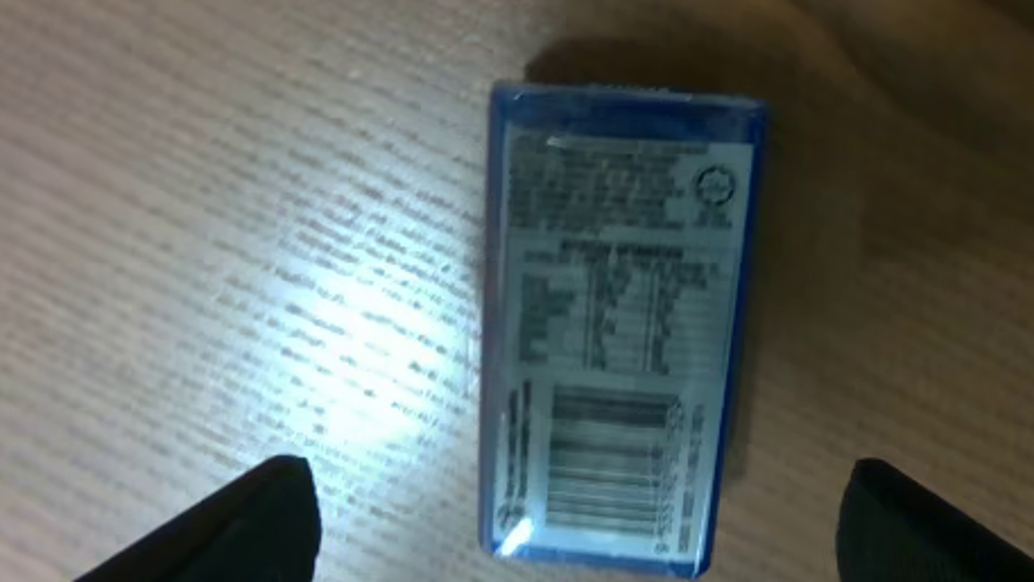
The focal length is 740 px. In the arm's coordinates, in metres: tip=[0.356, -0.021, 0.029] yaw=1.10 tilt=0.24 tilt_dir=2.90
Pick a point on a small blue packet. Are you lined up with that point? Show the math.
Small blue packet: at (621, 327)
Where the gripper would land: (571, 425)
Offset right in the picture: about 0.007 m
Offset up in the picture: about 0.016 m
Picture right, in the arm's axes = (cos(yaw), sin(yaw)) = (cos(1.10), sin(1.10)) = (0.454, 0.891)
Picture up, in the arm's axes = (-sin(yaw), cos(yaw)) = (-0.891, 0.454)
Move = offset right * picture right + offset up * picture up = 0.007 * (0.454, 0.891) + 0.016 * (-0.891, 0.454) = (-0.011, 0.014) m
Goal = tip + move = (0.356, -0.021) + (-0.011, 0.014) = (0.345, -0.007) m
Length of the move = sqrt((-0.011)^2 + 0.014^2) = 0.018 m
Lined up (within 0.02 m)? 0.018 < 0.02, so yes
